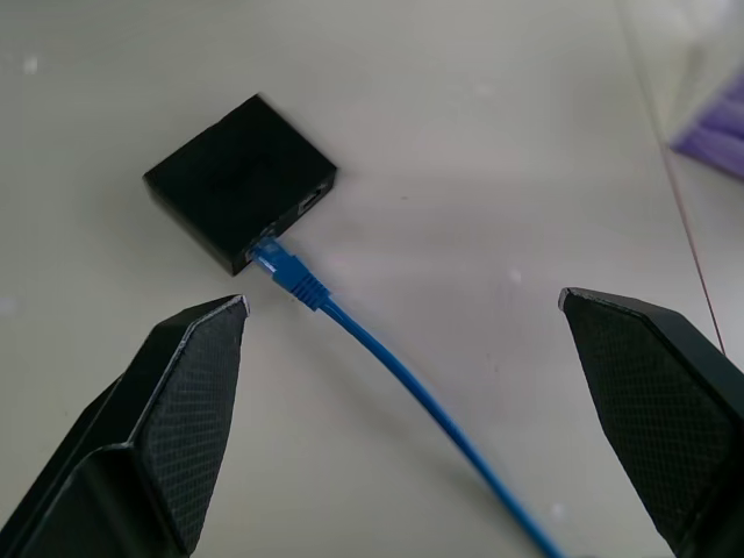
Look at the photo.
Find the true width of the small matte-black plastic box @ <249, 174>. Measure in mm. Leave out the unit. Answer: 56
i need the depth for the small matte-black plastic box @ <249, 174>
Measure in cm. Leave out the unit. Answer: 16.8
